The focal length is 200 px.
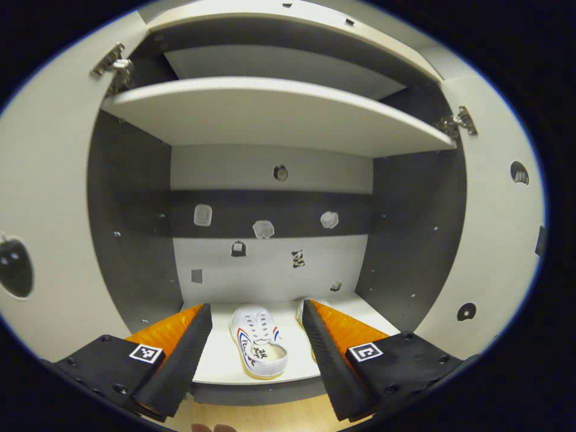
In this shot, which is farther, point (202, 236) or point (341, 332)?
point (202, 236)

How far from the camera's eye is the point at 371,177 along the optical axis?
18.52 inches

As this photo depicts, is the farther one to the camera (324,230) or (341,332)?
(324,230)

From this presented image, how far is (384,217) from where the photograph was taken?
43.9 centimetres

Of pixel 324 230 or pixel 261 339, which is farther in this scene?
pixel 324 230

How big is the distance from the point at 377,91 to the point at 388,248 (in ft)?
1.449

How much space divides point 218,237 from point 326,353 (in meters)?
0.323

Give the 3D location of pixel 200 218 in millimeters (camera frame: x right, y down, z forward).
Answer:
(-168, 6, 340)

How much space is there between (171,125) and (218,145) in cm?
12.0

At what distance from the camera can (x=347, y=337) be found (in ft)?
0.296

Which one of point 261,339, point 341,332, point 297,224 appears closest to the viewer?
point 341,332

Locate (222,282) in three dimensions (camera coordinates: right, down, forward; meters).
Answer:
(-0.138, 0.165, 0.377)

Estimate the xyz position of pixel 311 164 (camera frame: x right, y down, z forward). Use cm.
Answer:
(5.3, -12.4, 39.8)

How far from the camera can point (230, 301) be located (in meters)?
0.394

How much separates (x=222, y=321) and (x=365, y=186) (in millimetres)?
498

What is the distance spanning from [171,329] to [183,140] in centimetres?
33.3

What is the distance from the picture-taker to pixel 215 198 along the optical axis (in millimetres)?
343

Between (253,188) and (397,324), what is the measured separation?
0.498 metres

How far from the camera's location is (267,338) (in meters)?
0.300

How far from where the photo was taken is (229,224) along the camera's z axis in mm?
359

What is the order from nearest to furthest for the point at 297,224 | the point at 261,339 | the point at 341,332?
the point at 341,332 → the point at 261,339 → the point at 297,224

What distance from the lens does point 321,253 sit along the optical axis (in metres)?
0.457

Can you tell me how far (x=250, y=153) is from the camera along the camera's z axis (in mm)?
347
